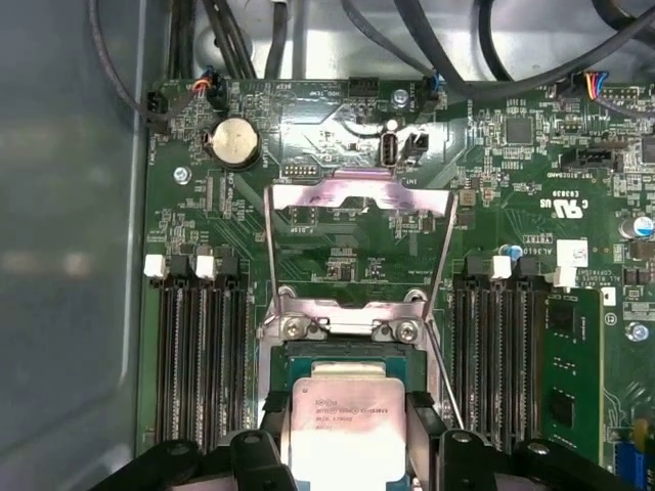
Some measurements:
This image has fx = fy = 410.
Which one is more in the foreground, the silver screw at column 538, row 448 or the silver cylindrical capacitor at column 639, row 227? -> The silver screw.
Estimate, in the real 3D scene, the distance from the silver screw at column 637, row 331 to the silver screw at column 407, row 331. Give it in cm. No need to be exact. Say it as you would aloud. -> Ten centimetres.
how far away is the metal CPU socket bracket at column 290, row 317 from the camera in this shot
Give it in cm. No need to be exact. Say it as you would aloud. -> Seventeen centimetres.
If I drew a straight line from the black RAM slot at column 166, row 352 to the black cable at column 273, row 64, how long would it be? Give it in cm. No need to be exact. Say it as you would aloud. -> Fourteen centimetres.
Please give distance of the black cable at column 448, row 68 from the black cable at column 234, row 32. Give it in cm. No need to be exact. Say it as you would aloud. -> Ten centimetres.
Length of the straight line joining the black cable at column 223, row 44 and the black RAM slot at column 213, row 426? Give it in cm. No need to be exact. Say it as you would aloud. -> Seventeen centimetres.
